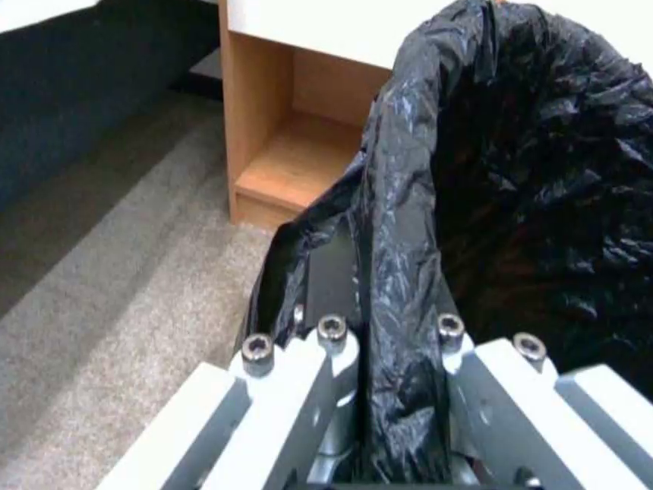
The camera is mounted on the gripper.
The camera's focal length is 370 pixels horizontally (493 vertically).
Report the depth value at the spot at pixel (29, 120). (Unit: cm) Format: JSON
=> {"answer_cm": 40.7}
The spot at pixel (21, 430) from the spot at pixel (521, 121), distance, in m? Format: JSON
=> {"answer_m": 0.597}
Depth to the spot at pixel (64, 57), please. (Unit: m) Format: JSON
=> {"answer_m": 0.426}
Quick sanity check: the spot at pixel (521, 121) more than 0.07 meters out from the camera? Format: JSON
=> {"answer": true}
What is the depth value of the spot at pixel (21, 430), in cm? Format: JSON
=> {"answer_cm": 46.4}
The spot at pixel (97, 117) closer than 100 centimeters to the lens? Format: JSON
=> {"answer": true}
